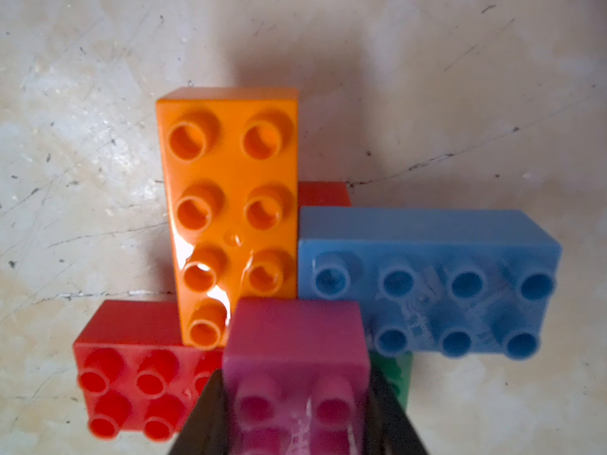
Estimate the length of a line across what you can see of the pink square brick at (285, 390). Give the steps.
Real span ≈ 2.8 cm
Edge pixels: (227, 389), (366, 393)
Apparent span = √((366 − 227)² + (393 − 389)²) = 139 px
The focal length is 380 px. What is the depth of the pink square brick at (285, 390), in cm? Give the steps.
Distance from the camera = focal length × real span ÷ apparent span = 380 × 2.8 ÷ 139 = 7.7 cm
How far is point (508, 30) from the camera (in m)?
0.108
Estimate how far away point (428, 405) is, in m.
0.157
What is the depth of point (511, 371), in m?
0.149
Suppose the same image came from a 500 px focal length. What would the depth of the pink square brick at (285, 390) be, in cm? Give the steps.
Distance from the camera = focal length × real span ÷ apparent span = 500 × 2.8 ÷ 139 = 10.1 cm
